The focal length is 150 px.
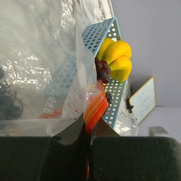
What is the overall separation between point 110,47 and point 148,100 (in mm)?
686

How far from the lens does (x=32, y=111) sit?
0.875 ft

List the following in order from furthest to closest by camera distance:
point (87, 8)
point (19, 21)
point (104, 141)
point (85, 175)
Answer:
point (87, 8) → point (19, 21) → point (85, 175) → point (104, 141)

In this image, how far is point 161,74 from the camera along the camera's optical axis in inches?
31.67

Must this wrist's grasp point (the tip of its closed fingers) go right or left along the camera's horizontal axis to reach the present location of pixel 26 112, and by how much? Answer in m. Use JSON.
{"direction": "left", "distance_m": 0.109}

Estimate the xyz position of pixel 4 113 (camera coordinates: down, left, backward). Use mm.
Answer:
(34, 126, -220)

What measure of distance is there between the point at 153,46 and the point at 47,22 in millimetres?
565

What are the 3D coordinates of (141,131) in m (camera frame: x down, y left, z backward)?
(0.272, -0.337, -0.958)

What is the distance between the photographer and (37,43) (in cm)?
27.4

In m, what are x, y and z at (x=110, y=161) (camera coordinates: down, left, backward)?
(0.015, -0.004, -0.030)

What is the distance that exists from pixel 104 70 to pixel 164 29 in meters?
0.478

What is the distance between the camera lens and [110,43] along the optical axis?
1.174 feet

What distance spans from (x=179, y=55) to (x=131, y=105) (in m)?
0.344

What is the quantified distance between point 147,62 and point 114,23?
441 mm

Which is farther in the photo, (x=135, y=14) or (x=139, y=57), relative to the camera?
(x=139, y=57)

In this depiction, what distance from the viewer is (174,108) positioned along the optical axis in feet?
3.191

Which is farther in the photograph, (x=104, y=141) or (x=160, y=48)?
(x=160, y=48)

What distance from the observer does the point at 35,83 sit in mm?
272

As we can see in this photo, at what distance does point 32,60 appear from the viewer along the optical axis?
266 mm

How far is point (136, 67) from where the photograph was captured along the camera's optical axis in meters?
0.827

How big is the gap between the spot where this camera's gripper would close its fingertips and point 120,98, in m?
0.327

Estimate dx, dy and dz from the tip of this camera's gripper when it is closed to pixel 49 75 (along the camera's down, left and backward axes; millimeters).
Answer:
(-51, 83, -153)

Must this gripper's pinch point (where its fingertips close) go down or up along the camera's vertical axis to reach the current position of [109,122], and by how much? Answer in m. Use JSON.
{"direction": "down", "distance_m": 0.069}

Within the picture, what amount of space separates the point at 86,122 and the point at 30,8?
0.247 meters

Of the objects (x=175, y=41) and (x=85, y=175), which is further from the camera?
(x=175, y=41)

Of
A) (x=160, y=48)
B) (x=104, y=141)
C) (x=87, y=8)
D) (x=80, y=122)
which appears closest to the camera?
(x=104, y=141)

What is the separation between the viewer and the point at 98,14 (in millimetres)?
498
